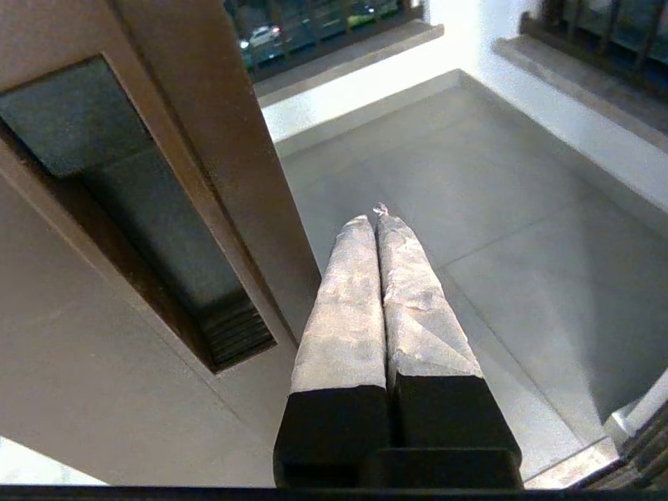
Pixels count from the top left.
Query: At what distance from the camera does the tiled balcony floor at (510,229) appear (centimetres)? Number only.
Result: 143.3
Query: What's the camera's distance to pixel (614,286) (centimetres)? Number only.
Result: 125.2
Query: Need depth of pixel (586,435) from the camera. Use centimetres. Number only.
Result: 102.8
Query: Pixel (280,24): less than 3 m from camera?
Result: yes
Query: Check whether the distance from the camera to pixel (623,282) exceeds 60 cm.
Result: yes
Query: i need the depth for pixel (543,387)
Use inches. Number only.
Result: 43.8
